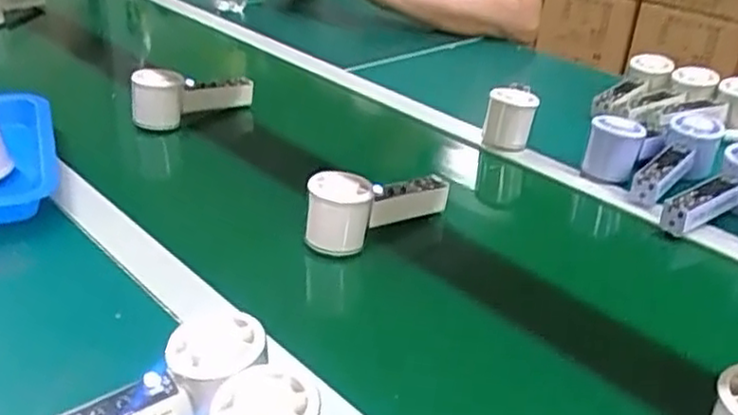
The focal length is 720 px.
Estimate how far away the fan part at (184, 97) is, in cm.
86.8
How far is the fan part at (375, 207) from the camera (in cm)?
65.6
